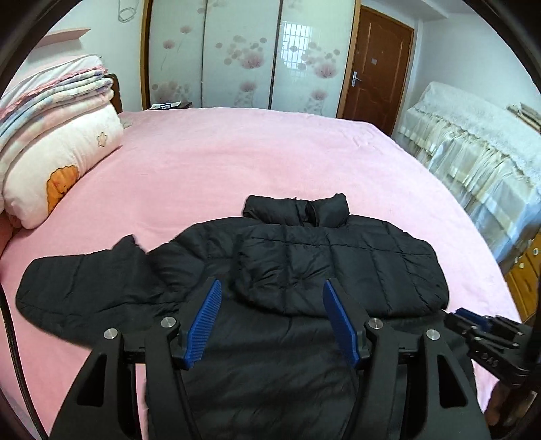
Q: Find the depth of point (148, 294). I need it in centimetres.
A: 22.6 centimetres
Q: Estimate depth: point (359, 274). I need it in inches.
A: 11.3 inches
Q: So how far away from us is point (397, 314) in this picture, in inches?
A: 9.6 inches
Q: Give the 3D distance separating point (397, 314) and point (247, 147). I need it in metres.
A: 0.689 metres
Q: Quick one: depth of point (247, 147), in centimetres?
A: 71.8 centimetres
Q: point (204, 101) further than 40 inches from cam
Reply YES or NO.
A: YES
